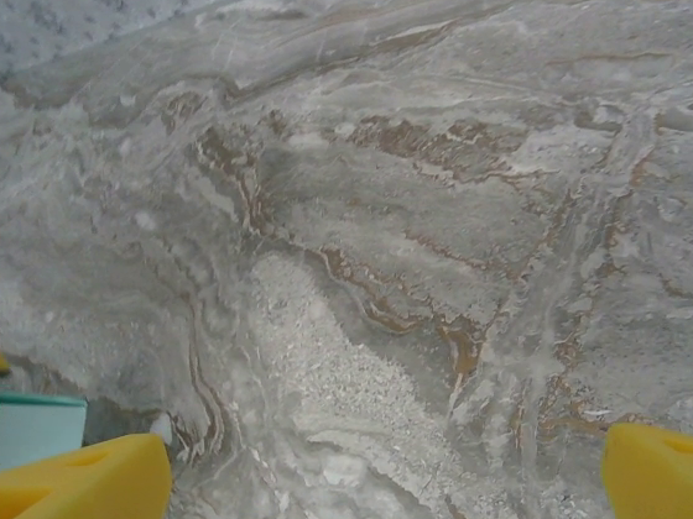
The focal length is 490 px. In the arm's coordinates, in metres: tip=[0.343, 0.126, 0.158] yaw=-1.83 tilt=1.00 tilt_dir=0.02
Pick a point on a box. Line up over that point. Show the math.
Box: at (31, 428)
Going straight down, the gripper lands at: (517, 494)
Offset right in the picture: about -0.229 m
Offset up in the picture: about 0.036 m
Picture right, in the arm's axes = (cos(yaw), sin(yaw)) = (cos(-1.83), sin(-1.83)) = (-0.256, -0.967)
Picture up, in the arm's axes = (-sin(yaw), cos(yaw)) = (0.967, -0.256)
Move = offset right * picture right + offset up * picture up = -0.229 * (-0.256, -0.967) + 0.036 * (0.967, -0.256) = (0.093, 0.212) m
Target = tip + move = (0.343, 0.126) + (0.093, 0.212) = (0.436, 0.338) m
Distance to move = sqrt(0.093^2 + 0.212^2) = 0.232 m
Lined up before the move (within 0.02 m)? 0.232 >= 0.02, so no
